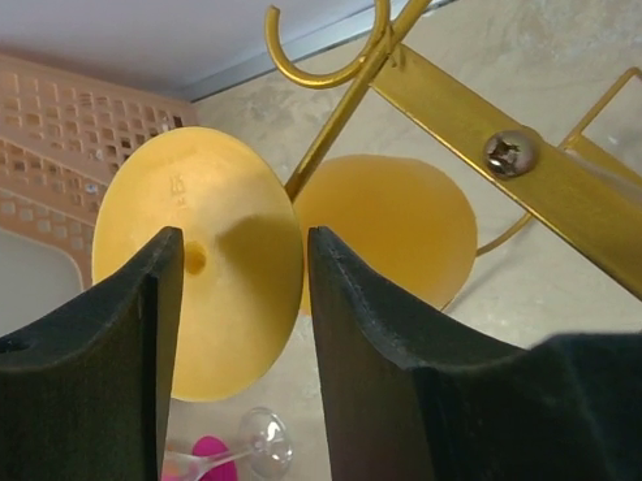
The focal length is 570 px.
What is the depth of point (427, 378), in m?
0.049
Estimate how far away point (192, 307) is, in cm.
14.7
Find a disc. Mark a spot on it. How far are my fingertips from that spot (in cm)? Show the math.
Where the fingertips would meet: pixel (245, 236), depth ~ 15.0 cm
Disc: pixel (197, 185), depth ~ 14.9 cm
Forward = object depth - fingertip depth = 14.9 - 15.0 = -0.1 cm
Right of the fingertips ~ -1.3 cm
Down from the fingertips ~ -1.3 cm
Straight-line distance = sqrt(forward**2 + right**2 + down**2) = sqrt((-0.1)**2 + (-1.3)**2 + (-1.3)**2) = 1.8 cm
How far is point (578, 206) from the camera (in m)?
0.103
